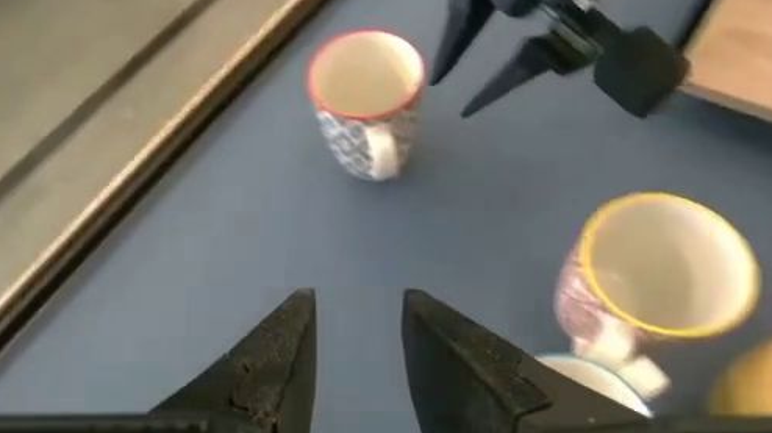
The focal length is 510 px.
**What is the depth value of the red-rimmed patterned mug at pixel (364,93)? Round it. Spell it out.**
Thirty-eight centimetres

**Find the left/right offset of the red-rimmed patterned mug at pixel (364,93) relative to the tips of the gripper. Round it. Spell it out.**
Right by three centimetres

